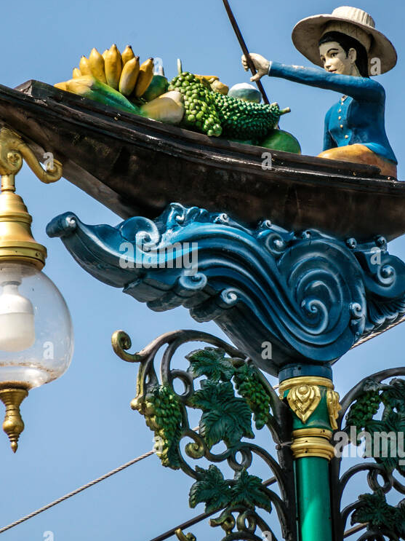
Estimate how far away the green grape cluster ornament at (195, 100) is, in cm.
730.9
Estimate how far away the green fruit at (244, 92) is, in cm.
762.5
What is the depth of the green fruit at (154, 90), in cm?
726.2
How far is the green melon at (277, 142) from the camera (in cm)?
759.0
